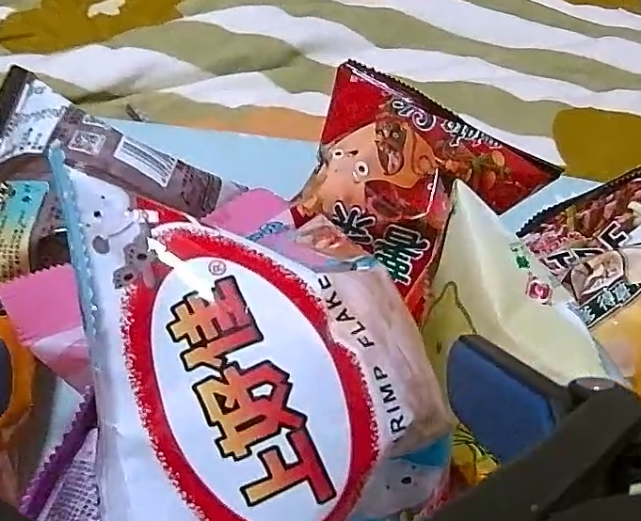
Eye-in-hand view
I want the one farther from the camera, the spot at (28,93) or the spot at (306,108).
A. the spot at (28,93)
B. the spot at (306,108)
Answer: B. the spot at (306,108)
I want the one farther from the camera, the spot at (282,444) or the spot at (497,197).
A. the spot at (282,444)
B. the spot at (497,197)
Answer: B. the spot at (497,197)
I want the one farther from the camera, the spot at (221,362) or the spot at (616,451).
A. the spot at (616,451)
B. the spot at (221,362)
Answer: B. the spot at (221,362)
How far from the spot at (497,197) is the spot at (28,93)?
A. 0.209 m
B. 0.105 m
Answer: A. 0.209 m
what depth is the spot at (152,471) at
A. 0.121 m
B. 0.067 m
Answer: A. 0.121 m
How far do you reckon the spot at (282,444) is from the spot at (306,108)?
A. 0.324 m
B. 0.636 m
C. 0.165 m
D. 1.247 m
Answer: B. 0.636 m
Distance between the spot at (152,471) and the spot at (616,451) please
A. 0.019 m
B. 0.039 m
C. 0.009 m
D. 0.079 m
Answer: D. 0.079 m
